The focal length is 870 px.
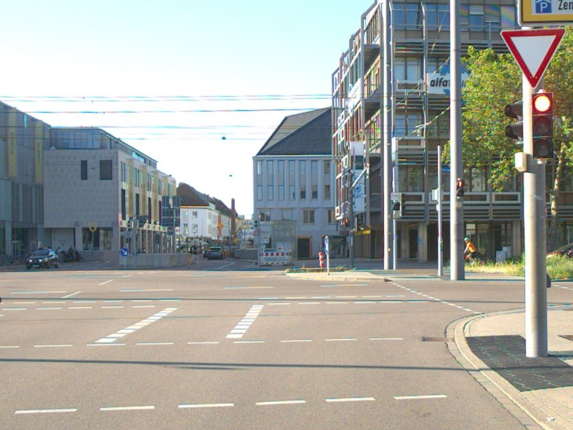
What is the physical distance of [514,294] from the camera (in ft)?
76.1

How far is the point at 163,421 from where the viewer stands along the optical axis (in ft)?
24.1

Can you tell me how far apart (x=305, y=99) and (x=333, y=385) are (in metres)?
26.2

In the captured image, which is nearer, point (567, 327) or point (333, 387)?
point (333, 387)

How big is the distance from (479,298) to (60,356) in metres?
12.7

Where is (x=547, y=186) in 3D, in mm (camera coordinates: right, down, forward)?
(20532, -2141, 66997)

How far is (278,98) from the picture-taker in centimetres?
3455

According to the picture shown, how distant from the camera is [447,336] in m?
13.6

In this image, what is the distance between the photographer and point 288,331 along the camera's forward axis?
14.4 meters

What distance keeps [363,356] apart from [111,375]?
3.33 metres

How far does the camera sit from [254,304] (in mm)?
20367

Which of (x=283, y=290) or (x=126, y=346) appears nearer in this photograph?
(x=126, y=346)

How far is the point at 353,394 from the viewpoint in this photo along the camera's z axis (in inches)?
337

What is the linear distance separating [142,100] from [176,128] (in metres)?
1.70

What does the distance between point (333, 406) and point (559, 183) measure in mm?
56960

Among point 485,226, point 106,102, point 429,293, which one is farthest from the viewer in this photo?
point 485,226

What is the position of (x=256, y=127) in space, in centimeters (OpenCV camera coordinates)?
(-115, -327, 3442)

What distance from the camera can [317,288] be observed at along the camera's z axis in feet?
83.6

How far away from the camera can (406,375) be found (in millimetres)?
9828

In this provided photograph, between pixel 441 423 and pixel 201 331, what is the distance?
7.69 meters

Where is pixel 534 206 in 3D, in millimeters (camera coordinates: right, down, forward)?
(19088, -650, 65822)

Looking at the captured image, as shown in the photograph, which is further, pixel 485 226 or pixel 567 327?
pixel 485 226

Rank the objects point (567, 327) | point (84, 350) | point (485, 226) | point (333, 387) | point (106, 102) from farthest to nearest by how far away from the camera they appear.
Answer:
1. point (485, 226)
2. point (106, 102)
3. point (567, 327)
4. point (84, 350)
5. point (333, 387)
